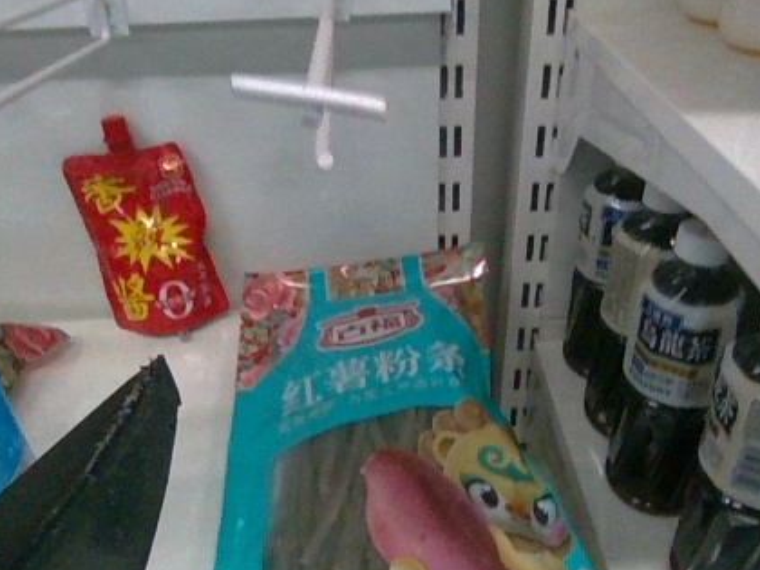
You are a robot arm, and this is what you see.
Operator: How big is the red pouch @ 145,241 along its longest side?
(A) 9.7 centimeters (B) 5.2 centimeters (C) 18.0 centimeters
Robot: C
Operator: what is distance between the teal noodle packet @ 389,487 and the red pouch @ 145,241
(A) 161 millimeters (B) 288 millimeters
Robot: B
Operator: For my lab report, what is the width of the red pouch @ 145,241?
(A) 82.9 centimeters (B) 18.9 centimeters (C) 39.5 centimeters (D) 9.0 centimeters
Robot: D
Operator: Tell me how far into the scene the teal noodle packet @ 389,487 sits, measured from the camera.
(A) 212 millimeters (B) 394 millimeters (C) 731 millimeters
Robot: B
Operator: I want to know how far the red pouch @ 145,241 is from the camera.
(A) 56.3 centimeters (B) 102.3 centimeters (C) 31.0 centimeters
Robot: A
